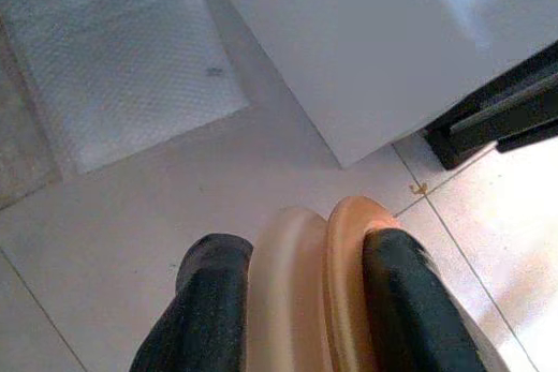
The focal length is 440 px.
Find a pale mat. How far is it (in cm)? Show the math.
Position in the image: (108, 59)
Edges: (25, 78), (206, 5)
Apparent span = sqrt((206 - 25)^2 + (78 - 5)^2) = 195 px
Real span ≈ 29.3 cm
Distance = focal length * real span / apparent span = 440 * 29.3 / 195 = 66.1 cm
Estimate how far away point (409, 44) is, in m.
0.35
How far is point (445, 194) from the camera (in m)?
0.72
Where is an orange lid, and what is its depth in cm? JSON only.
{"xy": [350, 326], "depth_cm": 7.2}
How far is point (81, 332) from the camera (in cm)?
63.0
